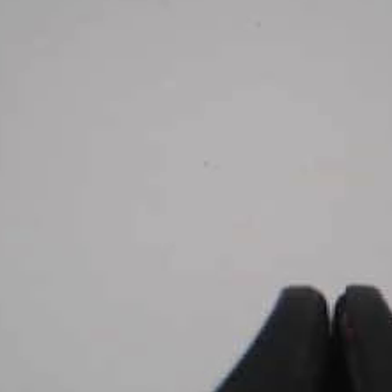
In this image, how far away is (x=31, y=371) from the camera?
364 mm

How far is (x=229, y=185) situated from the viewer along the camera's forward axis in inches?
17.98

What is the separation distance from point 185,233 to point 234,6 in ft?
0.871

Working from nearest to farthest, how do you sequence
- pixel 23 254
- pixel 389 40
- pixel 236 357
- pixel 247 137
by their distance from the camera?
pixel 236 357, pixel 23 254, pixel 247 137, pixel 389 40

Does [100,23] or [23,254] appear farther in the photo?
[100,23]

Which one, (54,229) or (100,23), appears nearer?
(54,229)

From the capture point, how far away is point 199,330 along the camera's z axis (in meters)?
0.374

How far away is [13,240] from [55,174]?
0.055 meters

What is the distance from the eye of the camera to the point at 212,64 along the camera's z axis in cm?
56.6

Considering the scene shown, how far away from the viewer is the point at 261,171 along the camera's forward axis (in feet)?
1.526

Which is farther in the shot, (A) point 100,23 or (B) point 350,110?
(A) point 100,23

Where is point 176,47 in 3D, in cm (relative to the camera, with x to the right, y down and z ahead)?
(-1.3, -10.0, 58.9)

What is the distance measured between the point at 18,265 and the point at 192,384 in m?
0.111

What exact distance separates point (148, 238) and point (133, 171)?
0.189 ft

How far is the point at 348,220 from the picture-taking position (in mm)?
426

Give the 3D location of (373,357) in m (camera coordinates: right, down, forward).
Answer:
(0.019, 0.018, 0.094)

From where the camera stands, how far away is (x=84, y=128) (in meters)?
0.510

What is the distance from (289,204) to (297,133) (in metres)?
0.068

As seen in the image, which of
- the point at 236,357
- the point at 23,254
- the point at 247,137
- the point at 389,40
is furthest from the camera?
the point at 389,40

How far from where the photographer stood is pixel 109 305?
39.0 centimetres

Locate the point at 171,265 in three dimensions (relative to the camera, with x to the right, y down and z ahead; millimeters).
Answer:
(-11, 32, 410)

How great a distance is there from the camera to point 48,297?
0.398m
